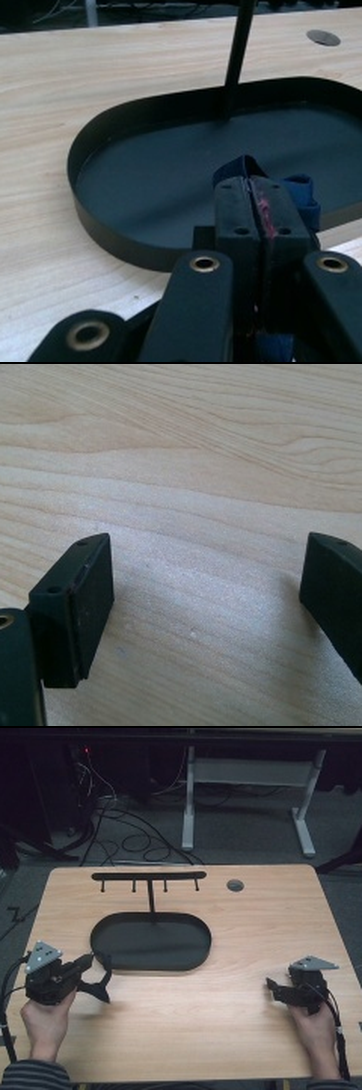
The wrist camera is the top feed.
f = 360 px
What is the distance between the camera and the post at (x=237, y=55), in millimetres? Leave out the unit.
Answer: 289
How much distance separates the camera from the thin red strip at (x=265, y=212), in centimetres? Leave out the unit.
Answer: 8.8
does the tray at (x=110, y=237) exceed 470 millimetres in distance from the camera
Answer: no
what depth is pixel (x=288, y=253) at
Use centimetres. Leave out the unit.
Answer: 7.6
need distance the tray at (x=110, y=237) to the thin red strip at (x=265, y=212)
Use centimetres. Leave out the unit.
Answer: 15.3
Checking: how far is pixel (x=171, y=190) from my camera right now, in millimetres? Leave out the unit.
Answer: 279
